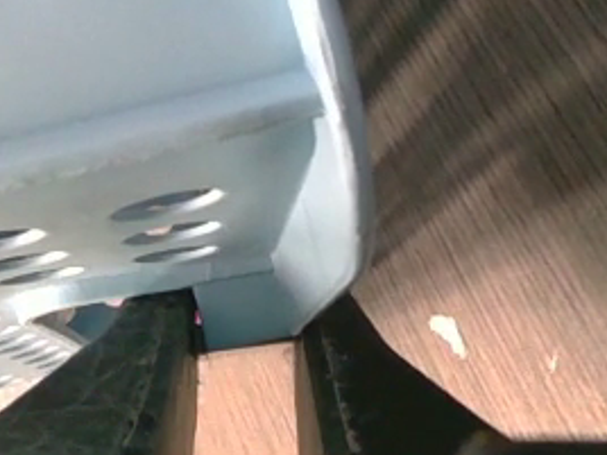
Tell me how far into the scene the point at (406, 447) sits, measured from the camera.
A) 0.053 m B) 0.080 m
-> B
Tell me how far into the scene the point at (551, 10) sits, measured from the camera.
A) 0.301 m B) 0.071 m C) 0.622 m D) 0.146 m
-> D
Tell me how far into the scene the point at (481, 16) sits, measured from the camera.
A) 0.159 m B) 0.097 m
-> A
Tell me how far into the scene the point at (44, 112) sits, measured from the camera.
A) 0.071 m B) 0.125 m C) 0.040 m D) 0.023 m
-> A
